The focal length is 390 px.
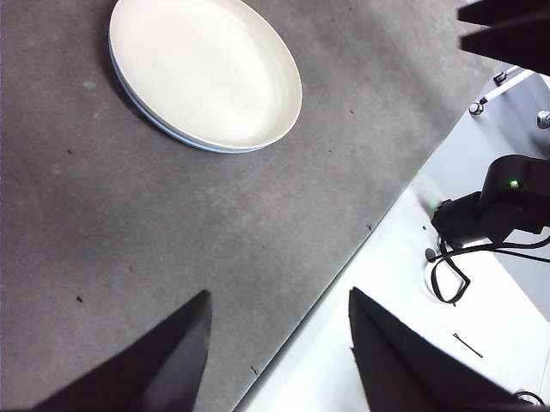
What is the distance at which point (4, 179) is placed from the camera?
296mm

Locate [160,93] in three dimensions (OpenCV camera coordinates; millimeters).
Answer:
(-118, -111, 382)

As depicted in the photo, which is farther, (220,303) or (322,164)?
(322,164)

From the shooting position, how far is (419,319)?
0.470 m

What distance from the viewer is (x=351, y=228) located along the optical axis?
0.462 m

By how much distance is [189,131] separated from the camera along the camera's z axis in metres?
0.385

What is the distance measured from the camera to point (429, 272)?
50.5 centimetres

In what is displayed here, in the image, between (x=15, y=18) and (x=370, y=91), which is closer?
(x=15, y=18)

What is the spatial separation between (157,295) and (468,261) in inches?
16.95

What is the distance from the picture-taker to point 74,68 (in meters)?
0.352

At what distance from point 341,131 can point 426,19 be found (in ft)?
1.192

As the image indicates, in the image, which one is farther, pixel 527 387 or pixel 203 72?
pixel 527 387

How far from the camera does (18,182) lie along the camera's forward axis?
0.300 m

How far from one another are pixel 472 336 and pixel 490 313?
0.056 metres

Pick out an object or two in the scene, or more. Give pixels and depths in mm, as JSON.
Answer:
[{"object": "blue plate", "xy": [170, 133], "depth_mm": 368}, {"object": "green light", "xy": [514, 184], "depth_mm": 448}, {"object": "white plate", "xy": [207, 69], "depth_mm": 424}]

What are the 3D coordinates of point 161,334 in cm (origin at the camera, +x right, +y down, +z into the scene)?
(-2.8, 3.0, 9.2)

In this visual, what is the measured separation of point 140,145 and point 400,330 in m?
0.324

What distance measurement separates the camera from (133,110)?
368 millimetres
